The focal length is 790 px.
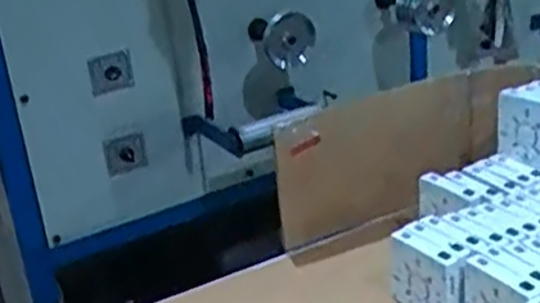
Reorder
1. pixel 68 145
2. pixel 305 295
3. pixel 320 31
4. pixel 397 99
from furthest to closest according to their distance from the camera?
pixel 320 31
pixel 68 145
pixel 397 99
pixel 305 295

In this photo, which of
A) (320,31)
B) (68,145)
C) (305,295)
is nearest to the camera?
(305,295)

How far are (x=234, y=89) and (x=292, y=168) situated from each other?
806 millimetres

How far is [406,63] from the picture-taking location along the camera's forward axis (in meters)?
1.96

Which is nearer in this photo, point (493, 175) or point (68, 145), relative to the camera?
point (493, 175)

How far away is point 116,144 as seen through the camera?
166.7 cm

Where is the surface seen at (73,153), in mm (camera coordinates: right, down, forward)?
(-418, 4, 1666)

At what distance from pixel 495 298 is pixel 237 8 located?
1122mm

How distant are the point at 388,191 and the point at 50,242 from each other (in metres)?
0.90

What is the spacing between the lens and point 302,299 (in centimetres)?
90.8

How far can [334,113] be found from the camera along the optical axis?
1005 mm

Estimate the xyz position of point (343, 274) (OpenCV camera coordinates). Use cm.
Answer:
(8.9, 14.9, 95.9)

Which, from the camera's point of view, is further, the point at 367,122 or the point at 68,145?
the point at 68,145

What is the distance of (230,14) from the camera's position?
1773 mm

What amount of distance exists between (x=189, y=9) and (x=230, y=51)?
18.4 centimetres

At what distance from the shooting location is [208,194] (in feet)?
5.65

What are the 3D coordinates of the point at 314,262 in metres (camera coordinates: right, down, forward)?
(0.056, 0.141, 1.002)

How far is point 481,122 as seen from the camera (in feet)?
3.57

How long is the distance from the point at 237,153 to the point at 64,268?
1.495 ft

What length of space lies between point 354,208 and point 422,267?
25.0 cm

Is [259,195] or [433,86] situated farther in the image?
[259,195]

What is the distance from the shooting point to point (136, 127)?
1.66 metres

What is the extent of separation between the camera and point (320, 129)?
39.73 inches
